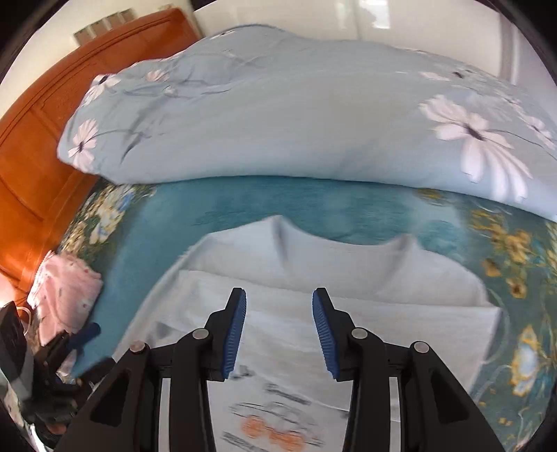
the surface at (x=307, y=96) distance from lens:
32.9cm
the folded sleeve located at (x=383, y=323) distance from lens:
17.5cm
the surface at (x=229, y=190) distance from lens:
33.0cm
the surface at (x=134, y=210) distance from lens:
39.9cm
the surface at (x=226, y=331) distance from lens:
8.0cm
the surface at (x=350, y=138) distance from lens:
23.9cm
